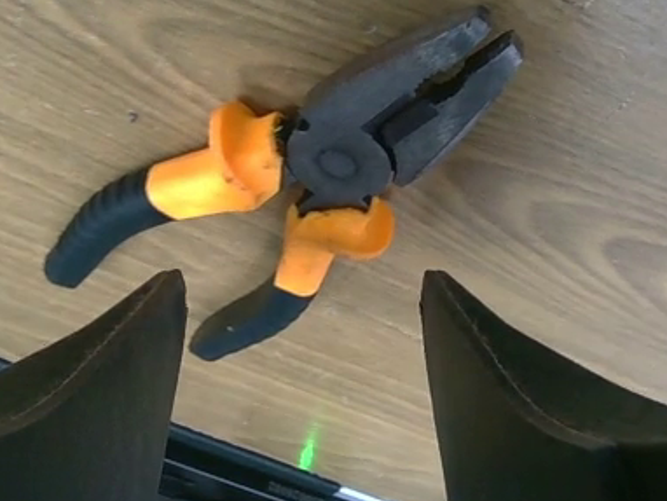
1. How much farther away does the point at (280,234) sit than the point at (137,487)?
Something like 2.4 inches.
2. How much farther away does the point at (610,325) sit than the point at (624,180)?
Something like 1.6 inches.
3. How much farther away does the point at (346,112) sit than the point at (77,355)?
Something like 0.9 inches.
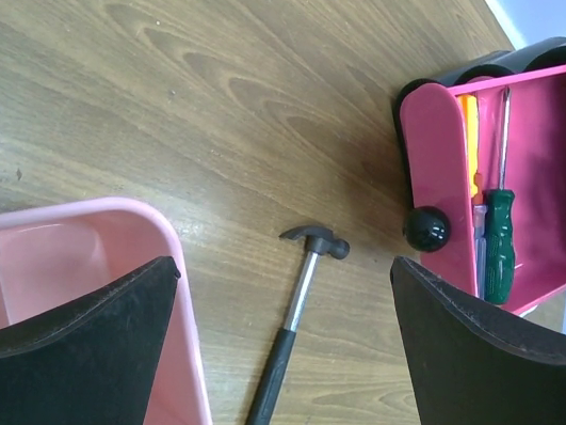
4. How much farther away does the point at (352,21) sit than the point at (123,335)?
Something like 10.5 inches.
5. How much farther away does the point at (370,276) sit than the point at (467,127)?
Something like 5.3 inches.
